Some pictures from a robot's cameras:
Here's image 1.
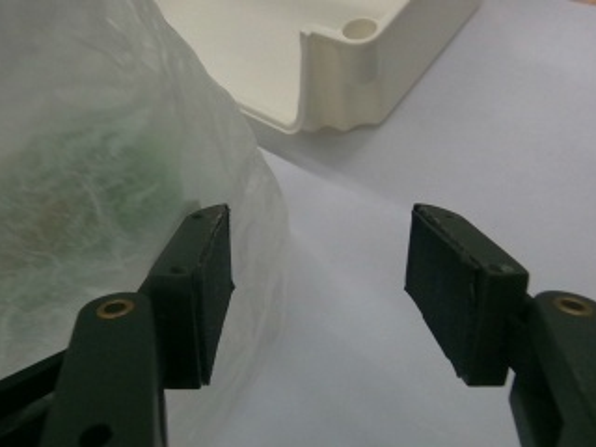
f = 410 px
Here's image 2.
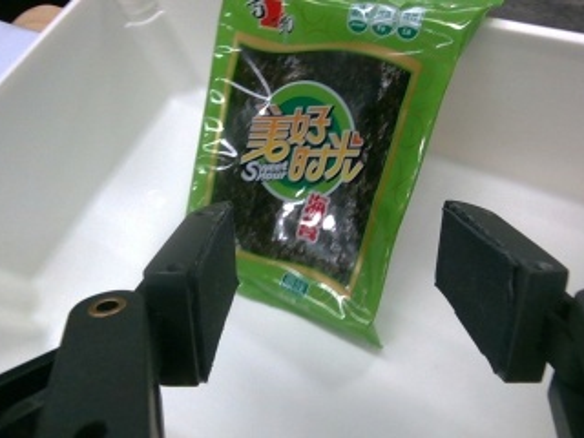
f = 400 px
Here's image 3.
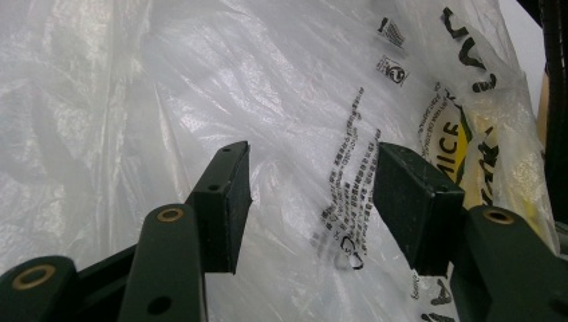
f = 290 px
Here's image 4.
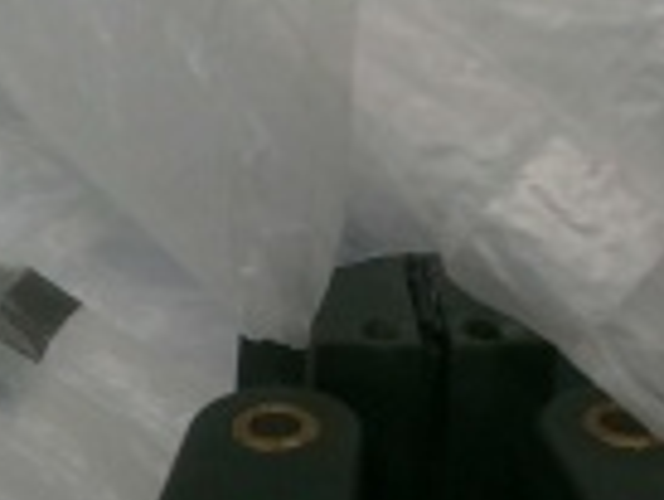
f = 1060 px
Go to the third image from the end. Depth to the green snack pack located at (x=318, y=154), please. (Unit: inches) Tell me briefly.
It's 6.5 inches away.

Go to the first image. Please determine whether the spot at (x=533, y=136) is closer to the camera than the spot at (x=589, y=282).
no

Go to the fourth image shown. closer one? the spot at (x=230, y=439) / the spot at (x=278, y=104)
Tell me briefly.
the spot at (x=230, y=439)

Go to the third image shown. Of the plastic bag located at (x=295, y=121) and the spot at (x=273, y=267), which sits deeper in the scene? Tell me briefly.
The plastic bag located at (x=295, y=121) is deeper.

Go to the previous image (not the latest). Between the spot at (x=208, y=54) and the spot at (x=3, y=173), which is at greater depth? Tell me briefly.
The spot at (x=208, y=54) is further.

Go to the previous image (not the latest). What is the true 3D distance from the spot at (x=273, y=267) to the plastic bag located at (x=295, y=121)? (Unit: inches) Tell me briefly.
The distance is about 2.8 inches.

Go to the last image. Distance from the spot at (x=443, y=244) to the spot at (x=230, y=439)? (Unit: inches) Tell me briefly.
1.2 inches

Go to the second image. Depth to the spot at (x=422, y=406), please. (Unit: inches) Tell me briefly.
The spot at (x=422, y=406) sits about 6.3 inches away.

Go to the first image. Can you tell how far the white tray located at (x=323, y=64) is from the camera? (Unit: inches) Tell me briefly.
The camera is 7.9 inches from the white tray located at (x=323, y=64).

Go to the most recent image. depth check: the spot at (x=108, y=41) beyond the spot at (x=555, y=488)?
yes

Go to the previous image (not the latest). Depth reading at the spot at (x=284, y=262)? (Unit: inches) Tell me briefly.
The camera is 4.8 inches from the spot at (x=284, y=262).

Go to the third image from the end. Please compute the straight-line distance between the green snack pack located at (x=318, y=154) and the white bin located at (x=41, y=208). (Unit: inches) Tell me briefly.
Just about 6.3 inches.

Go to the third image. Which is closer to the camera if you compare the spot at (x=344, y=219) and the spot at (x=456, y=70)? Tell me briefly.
That would be the spot at (x=344, y=219).

